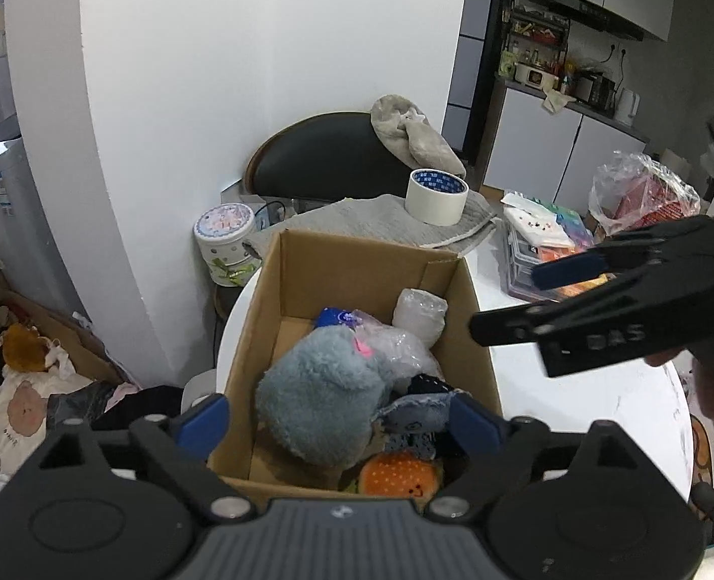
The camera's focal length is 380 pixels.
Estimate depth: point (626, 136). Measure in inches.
Approx. 65.5 in
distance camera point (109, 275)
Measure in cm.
Approx. 59.3 cm
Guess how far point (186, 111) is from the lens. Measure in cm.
Approx. 59.1 cm
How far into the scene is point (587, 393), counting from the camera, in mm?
Approx. 328 mm
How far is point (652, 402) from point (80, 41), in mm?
Approx. 841 mm
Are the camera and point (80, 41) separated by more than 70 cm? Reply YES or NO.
NO
